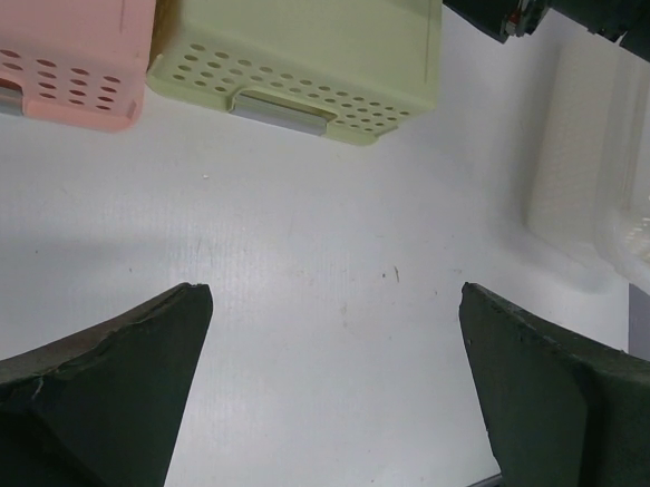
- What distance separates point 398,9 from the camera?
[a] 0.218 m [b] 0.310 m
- [b] 0.310 m
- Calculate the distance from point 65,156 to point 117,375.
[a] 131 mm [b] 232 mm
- [b] 232 mm
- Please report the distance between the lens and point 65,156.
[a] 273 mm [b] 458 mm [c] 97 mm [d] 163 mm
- [a] 273 mm
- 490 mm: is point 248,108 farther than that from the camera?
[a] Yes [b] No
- [b] No
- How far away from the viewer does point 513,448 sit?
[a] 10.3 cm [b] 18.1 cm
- [a] 10.3 cm
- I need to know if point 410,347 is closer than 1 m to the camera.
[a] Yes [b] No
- [a] Yes
